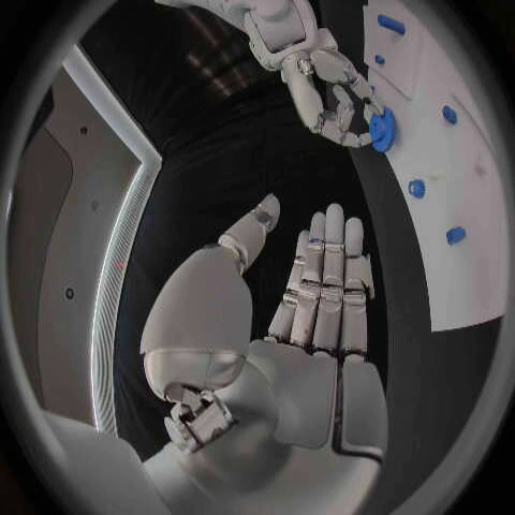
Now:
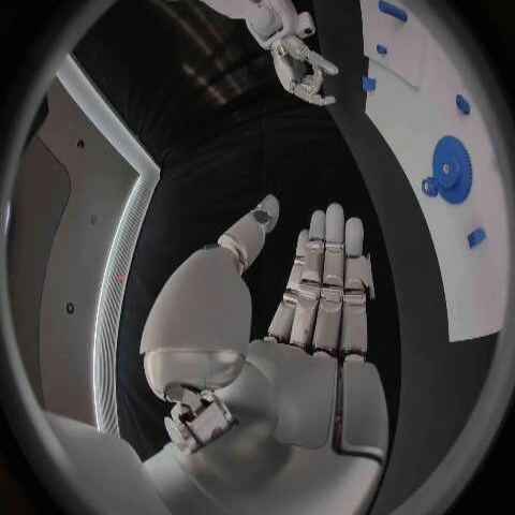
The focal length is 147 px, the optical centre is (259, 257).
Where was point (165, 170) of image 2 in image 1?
[167, 159]
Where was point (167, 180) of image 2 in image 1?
[169, 170]
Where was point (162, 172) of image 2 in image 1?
[164, 161]
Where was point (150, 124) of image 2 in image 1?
[153, 114]
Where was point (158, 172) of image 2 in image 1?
[160, 161]
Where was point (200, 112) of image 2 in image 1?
[203, 103]
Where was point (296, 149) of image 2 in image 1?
[298, 146]
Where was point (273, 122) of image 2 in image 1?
[275, 118]
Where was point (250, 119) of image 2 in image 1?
[253, 113]
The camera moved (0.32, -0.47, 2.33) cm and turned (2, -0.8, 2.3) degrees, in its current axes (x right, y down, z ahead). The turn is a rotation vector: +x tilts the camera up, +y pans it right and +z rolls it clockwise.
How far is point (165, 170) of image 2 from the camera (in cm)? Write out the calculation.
Match in image 1: (167, 159)
Lens distortion: too large to triangulate
Depth by eye ≈ 133.6 cm
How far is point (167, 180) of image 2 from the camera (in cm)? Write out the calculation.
Match in image 1: (169, 170)
Lens distortion: too large to triangulate
Depth by eye ≈ 121.4 cm
